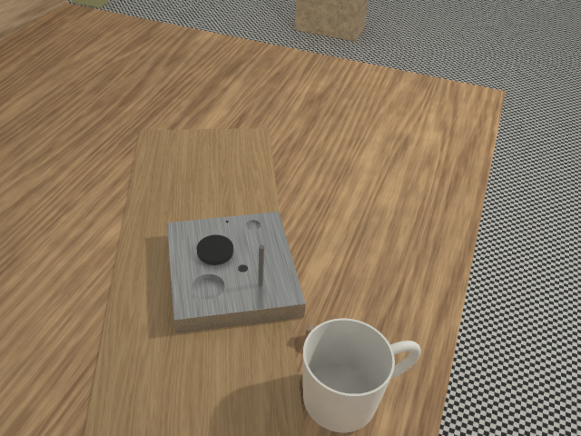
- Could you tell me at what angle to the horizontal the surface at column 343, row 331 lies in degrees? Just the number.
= 87
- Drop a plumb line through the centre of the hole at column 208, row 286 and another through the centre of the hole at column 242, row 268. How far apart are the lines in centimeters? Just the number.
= 4.8
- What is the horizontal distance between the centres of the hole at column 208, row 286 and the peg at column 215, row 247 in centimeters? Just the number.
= 5.5
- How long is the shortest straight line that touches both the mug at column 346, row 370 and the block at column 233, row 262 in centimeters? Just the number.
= 6.7
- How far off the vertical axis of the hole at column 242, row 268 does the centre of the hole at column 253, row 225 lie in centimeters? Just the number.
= 7.6
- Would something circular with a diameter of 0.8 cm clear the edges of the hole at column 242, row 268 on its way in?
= Yes.
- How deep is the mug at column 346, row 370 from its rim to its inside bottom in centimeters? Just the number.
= 6.9
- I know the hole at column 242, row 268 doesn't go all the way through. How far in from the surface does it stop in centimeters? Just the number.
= 1.1
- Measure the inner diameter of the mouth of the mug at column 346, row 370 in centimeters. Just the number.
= 7.9
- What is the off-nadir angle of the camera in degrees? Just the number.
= 48
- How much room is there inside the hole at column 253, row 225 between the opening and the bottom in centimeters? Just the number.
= 0.4
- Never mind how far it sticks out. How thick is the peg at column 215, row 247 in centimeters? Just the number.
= 4.4
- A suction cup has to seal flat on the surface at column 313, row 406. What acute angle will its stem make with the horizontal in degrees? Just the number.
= 5
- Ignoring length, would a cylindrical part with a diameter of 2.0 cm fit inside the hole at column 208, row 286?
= Yes.
